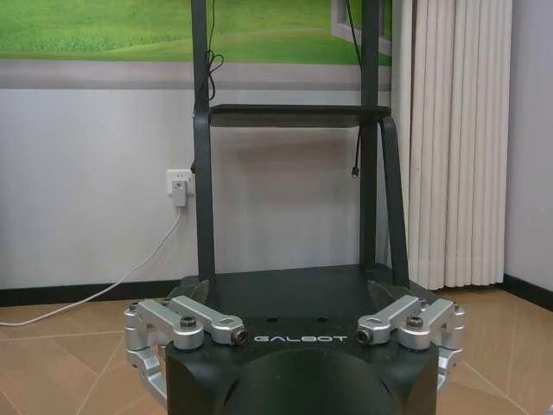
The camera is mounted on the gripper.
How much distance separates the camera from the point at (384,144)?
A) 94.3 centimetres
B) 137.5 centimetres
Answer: A
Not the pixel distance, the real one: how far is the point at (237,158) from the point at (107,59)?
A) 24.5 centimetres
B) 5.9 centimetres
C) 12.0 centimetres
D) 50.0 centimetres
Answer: D
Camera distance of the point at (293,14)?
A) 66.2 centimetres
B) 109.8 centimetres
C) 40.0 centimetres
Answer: B
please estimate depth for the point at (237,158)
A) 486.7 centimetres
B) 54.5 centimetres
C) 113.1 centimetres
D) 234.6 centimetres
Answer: C
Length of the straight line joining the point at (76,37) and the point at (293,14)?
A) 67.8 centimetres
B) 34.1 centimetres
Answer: A
